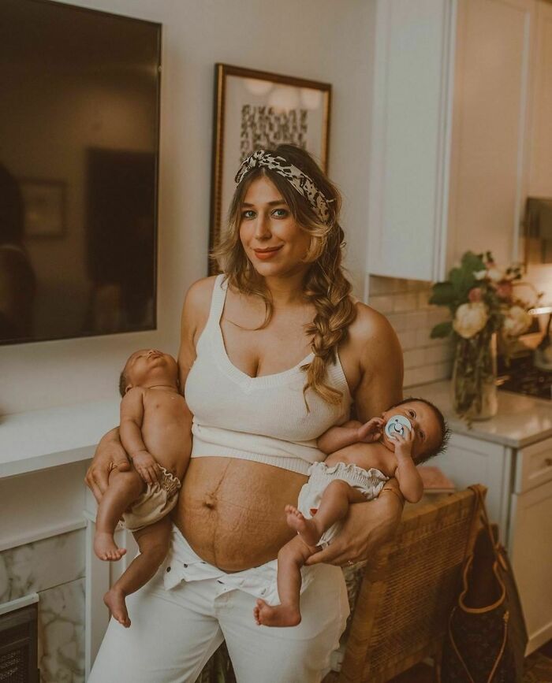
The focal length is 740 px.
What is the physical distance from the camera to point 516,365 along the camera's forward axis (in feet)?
11.9

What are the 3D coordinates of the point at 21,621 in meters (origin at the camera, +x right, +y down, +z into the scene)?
(-0.69, 0.76, 2.02)

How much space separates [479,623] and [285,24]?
2132 mm

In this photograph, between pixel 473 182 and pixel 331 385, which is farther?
pixel 473 182

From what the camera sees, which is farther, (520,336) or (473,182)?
(520,336)

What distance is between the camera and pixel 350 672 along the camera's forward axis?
2.30m

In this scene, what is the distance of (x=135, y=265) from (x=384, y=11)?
1542 millimetres

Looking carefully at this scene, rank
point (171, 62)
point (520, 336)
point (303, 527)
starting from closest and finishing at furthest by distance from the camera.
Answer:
1. point (303, 527)
2. point (171, 62)
3. point (520, 336)

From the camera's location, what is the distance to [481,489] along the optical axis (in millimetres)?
2523

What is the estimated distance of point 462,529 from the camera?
8.16 ft

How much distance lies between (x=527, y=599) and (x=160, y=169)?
2094 mm

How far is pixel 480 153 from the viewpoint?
2902 millimetres

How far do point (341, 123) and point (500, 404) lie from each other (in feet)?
4.38

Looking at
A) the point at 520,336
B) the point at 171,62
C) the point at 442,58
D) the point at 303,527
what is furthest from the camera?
the point at 520,336

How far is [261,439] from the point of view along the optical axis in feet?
4.93

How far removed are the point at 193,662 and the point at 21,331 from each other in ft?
3.12

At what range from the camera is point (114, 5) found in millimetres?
2127

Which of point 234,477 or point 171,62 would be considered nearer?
point 234,477

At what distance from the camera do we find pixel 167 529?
157 centimetres

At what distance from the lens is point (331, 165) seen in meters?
2.87

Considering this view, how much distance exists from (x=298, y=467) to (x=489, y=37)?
2099 millimetres

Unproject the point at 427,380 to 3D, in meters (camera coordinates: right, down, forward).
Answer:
(0.69, 0.18, 3.37)

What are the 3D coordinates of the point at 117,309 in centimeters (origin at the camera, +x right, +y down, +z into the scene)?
(-46, -9, 216)
